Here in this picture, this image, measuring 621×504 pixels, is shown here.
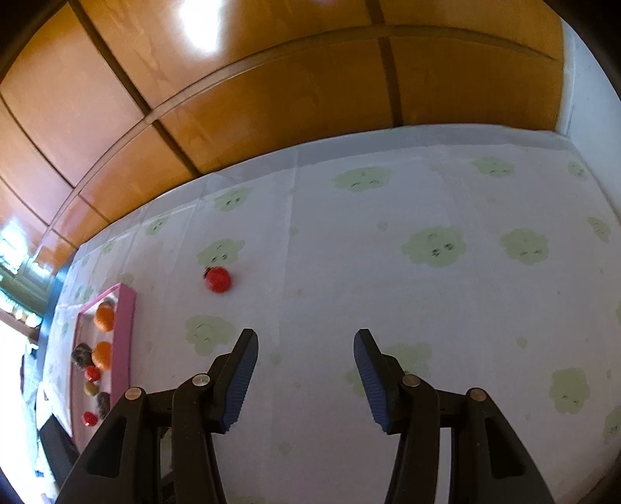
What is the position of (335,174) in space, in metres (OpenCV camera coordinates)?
(0.036, -0.118, 0.274)

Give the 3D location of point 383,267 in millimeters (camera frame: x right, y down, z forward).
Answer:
(67, -3, 200)

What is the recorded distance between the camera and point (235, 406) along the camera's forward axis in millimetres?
71

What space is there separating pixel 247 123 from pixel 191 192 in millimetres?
153

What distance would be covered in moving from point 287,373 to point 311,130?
344 mm

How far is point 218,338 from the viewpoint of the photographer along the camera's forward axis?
0.706ft

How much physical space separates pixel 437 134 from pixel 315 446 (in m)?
0.393

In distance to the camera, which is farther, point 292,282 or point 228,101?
point 228,101

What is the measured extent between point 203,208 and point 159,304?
0.511 feet

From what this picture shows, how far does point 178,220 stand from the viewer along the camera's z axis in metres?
0.338

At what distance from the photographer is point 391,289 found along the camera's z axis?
0.188m

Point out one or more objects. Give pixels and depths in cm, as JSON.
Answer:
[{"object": "tomato", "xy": [218, 279], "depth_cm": 22.9}]

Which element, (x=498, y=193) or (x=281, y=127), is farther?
(x=281, y=127)

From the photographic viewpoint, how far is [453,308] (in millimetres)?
163

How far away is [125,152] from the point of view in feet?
1.099

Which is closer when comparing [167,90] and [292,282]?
[292,282]

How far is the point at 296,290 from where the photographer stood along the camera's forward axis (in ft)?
0.706

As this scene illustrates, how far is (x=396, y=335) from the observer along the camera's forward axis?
169 millimetres
